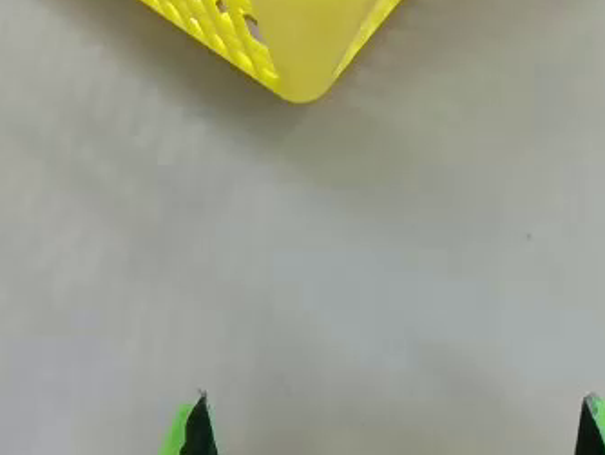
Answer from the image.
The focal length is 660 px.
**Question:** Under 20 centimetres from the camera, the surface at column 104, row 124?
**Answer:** Nope.

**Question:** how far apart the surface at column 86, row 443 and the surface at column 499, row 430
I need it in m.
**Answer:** Roughly 0.164 metres.

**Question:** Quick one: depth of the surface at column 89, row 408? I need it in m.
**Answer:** Roughly 0.246 metres.

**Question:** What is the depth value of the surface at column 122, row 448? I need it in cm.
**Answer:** Roughly 24.3 centimetres.

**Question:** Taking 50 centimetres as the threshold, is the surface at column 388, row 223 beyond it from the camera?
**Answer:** Nope.

